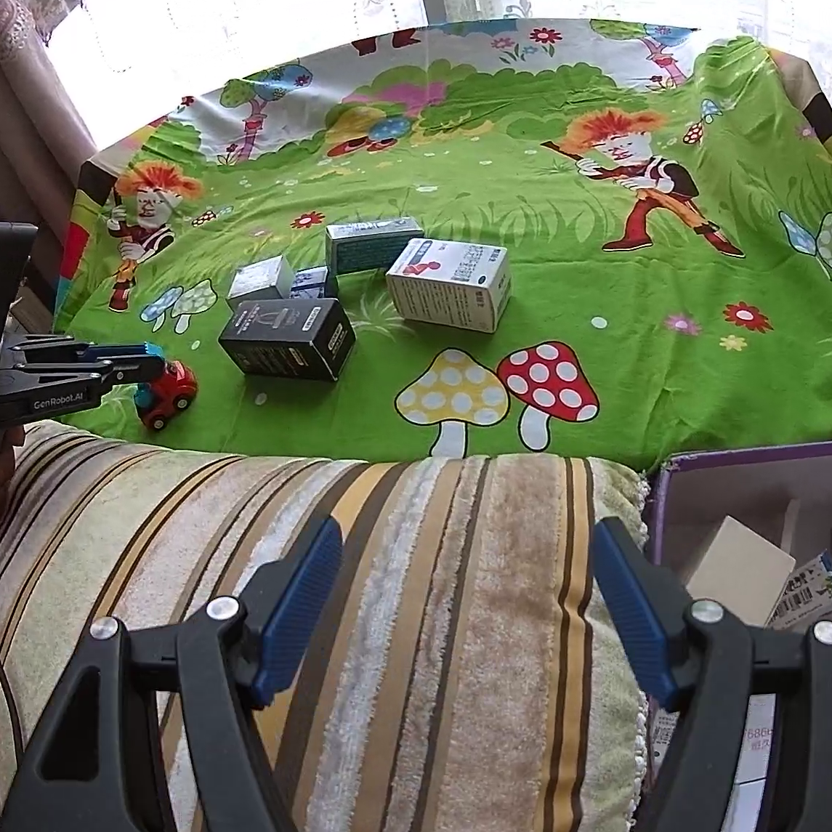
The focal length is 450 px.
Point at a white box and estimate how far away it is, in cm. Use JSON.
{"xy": [438, 283], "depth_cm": 25.7}
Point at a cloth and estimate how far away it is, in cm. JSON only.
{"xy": [724, 292], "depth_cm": 27.2}
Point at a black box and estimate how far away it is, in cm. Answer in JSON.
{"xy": [301, 338], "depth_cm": 25.0}
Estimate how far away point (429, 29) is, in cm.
48.6
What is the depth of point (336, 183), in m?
0.45
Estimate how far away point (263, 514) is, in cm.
15.7
